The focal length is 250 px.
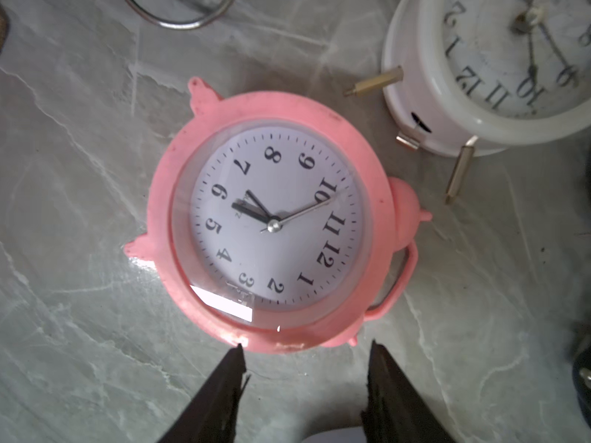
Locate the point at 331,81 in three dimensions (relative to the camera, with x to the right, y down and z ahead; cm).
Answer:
(1.9, -6.9, 13.0)

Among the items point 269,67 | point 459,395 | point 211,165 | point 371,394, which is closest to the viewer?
point 371,394

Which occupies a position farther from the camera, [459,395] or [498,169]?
[459,395]

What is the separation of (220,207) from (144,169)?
0.213ft

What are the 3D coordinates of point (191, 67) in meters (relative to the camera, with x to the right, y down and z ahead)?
(-0.056, -0.077, 0.133)

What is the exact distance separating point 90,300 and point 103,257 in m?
0.03

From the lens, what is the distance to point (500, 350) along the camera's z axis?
0.15 metres

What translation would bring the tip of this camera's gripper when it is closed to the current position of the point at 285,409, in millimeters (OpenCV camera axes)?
(-9, 65, 68)

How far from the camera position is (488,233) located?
137 mm

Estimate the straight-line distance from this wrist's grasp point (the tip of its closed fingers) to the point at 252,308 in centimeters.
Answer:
3.2

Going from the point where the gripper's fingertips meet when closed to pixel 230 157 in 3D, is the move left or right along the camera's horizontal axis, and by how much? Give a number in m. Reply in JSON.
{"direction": "left", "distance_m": 0.031}

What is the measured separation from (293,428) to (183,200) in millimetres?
155

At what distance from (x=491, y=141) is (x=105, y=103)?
18.8 centimetres

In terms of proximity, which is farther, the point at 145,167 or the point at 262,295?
the point at 145,167

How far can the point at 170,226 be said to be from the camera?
0.11 metres

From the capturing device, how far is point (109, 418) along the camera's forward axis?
0.17 metres

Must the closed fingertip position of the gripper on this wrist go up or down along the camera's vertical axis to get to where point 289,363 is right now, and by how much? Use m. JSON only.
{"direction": "down", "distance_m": 0.033}

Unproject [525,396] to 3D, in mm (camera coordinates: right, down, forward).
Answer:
(143, 101, 151)

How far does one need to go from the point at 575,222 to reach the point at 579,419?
11.9 centimetres

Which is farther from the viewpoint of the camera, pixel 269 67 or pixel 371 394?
pixel 269 67

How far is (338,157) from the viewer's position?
10.2 centimetres

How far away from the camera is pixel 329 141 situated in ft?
0.32

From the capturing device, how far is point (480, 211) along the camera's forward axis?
13.6cm

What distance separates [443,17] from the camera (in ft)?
0.28

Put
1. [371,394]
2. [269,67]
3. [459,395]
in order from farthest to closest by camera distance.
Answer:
1. [459,395]
2. [269,67]
3. [371,394]

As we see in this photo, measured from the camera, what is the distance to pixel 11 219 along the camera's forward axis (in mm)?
153

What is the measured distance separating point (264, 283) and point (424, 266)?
0.09 m
